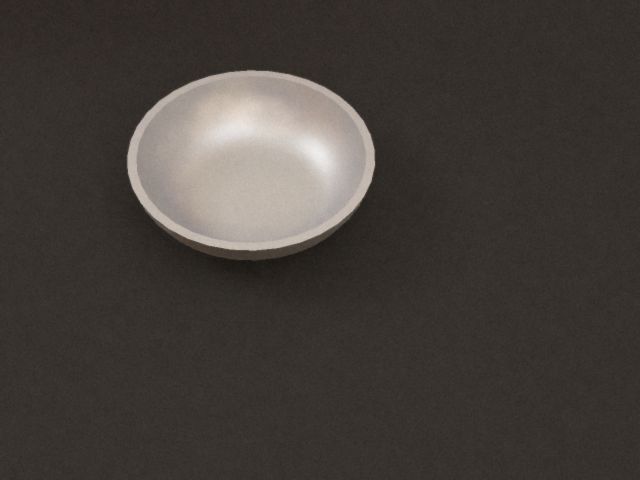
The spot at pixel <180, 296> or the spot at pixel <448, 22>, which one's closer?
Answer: The spot at pixel <180, 296>
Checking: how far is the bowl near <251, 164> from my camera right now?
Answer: 0.346 m
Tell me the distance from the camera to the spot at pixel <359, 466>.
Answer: 0.278 m
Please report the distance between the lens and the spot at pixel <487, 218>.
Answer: 0.339 m
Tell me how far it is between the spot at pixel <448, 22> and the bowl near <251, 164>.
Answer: 0.118 m
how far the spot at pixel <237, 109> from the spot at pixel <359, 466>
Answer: 0.141 m
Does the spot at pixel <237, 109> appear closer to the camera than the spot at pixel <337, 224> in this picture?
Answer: No
